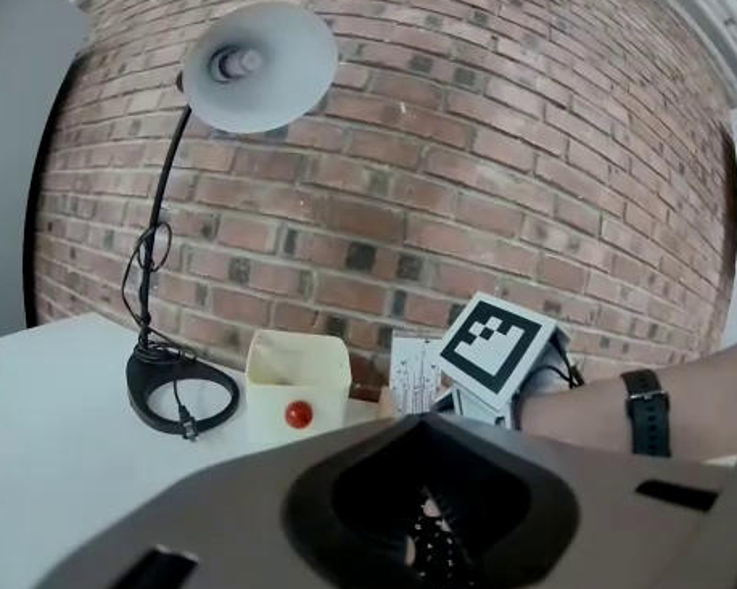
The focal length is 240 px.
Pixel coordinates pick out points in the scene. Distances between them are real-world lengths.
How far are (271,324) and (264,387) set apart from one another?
6.44 inches

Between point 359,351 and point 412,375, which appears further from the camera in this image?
point 359,351

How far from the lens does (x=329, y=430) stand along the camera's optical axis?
0.28 meters

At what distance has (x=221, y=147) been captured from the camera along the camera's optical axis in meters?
0.36

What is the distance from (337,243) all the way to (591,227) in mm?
468

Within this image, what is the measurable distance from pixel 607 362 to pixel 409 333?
0.47 meters

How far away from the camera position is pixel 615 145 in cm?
29.7

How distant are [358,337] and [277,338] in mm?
126

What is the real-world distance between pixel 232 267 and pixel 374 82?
14.81 inches

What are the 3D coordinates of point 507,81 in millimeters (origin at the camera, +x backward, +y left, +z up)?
(-305, -229, 391)

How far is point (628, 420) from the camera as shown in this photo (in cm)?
8.0

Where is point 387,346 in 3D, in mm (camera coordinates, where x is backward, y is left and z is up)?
(-388, -29, -85)

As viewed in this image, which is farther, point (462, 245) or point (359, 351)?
point (359, 351)

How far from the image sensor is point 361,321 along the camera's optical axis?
384 mm

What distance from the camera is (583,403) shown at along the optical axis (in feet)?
0.33

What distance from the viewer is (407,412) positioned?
329 millimetres

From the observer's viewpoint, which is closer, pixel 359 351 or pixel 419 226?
pixel 419 226

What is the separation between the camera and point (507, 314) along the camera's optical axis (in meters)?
0.14

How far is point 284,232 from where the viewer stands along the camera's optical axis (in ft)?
1.22

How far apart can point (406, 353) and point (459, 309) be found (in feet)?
0.38

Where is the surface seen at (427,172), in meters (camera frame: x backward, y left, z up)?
(-0.345, -0.085, 0.190)
